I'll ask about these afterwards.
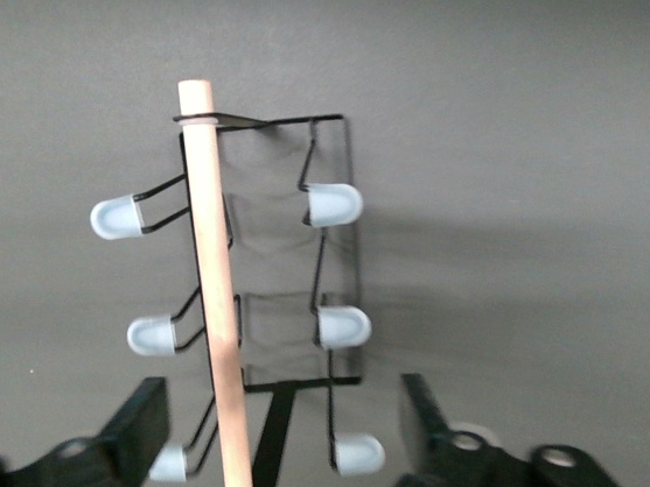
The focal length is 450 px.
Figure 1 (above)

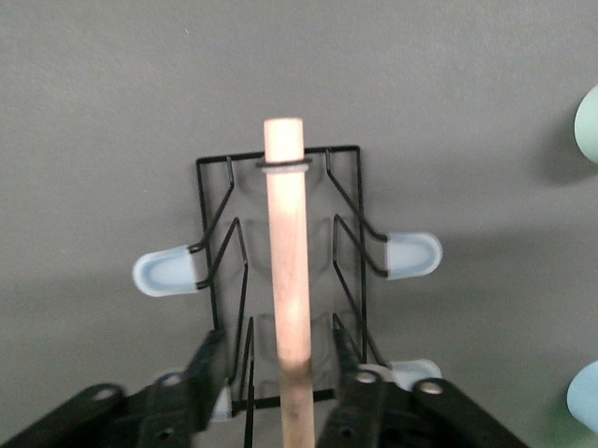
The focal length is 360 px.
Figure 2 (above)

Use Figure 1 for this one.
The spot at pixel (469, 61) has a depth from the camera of 0.343 metres.
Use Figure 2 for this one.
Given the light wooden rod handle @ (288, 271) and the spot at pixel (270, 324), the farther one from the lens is the spot at pixel (270, 324).
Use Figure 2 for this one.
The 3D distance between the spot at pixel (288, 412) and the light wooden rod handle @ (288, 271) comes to 0.068 metres.
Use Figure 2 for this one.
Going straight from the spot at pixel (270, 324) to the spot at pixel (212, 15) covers 0.256 metres.
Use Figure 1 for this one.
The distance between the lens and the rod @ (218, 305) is 0.201 metres.
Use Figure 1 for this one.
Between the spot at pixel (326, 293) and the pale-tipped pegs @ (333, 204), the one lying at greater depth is the spot at pixel (326, 293).
